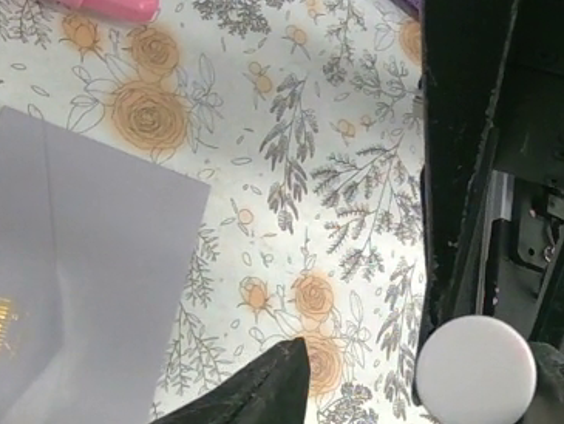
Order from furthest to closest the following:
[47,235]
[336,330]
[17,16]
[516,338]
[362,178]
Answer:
[362,178] → [336,330] → [17,16] → [47,235] → [516,338]

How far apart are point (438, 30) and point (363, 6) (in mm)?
375

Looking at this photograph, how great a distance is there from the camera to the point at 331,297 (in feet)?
1.393

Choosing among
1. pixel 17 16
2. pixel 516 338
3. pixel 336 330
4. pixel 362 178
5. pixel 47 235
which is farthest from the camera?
pixel 362 178

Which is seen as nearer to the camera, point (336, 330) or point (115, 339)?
point (115, 339)

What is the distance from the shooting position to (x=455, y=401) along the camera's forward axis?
10.2cm

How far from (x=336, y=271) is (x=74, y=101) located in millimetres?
177

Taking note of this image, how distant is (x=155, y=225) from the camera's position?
392 millimetres

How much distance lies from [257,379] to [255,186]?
0.309m

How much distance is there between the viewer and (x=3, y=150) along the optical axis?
14.57 inches

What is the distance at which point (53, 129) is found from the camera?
38.3cm

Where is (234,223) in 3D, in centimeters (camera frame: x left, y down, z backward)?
(2.6, 0.8, -41.1)

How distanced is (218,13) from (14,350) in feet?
0.759

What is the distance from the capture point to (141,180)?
395 mm

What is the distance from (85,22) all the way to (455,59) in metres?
0.310

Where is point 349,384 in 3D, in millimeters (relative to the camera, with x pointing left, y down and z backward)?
(-43, 109, -414)

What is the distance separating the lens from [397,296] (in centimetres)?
44.6

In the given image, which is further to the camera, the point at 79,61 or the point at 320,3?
the point at 320,3

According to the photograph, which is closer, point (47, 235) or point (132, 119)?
point (47, 235)

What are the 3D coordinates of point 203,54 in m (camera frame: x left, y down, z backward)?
(0.045, -0.094, -0.432)

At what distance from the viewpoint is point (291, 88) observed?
45.2 cm

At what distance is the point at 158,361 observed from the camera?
373mm

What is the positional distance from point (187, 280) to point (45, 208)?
0.080 m
